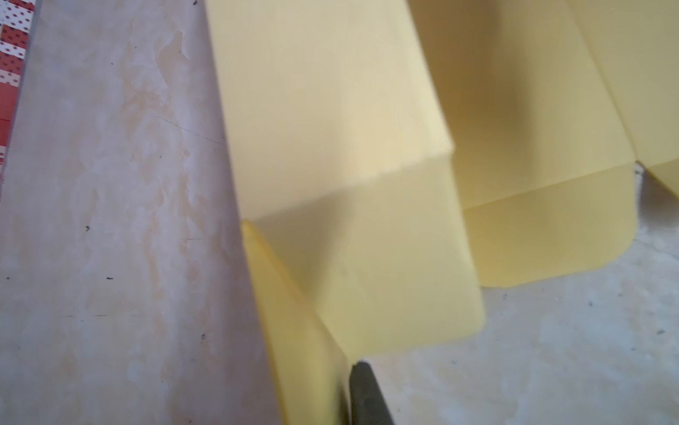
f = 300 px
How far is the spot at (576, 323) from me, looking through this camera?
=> 5 in
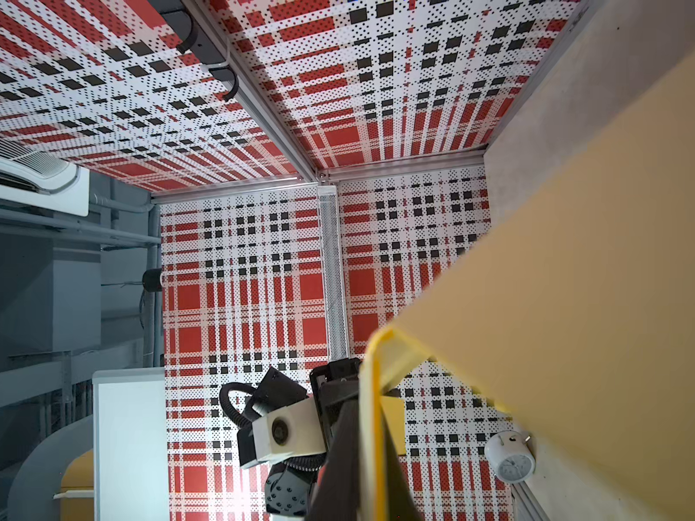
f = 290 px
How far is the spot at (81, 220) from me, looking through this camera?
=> 78 in
